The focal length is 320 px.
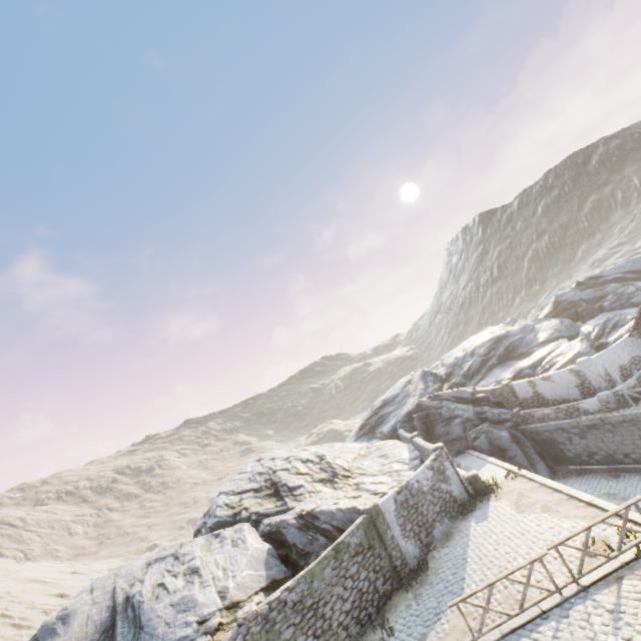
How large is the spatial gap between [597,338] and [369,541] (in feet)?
99.6

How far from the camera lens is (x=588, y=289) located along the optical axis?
38.1 meters

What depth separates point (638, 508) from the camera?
999 cm

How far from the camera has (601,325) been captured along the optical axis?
31.3 metres

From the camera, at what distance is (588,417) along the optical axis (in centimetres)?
2017

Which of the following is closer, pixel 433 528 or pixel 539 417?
pixel 433 528

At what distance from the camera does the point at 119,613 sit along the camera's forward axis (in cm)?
1277

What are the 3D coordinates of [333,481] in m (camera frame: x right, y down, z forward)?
(0.85, 10.94, 21.81)

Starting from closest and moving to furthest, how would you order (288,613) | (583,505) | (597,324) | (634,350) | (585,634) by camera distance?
1. (585,634)
2. (288,613)
3. (583,505)
4. (634,350)
5. (597,324)

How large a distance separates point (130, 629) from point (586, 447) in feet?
85.3

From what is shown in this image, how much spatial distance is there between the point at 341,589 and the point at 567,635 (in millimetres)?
7378

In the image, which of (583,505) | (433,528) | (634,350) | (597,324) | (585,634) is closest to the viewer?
(585,634)

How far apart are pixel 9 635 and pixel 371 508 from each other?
2902 centimetres

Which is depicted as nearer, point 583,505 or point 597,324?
point 583,505

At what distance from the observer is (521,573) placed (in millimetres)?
11172

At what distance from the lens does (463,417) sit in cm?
2612

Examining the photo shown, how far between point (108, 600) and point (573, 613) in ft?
56.7

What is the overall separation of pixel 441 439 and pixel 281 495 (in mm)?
14189

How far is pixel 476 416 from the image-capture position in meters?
26.3

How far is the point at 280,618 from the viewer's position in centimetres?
1126

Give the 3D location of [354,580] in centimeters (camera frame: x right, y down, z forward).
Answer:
(135, 1049, 1294)

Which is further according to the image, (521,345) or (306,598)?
(521,345)

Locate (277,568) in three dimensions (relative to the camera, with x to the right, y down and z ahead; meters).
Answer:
(-1.96, 11.44, 14.79)
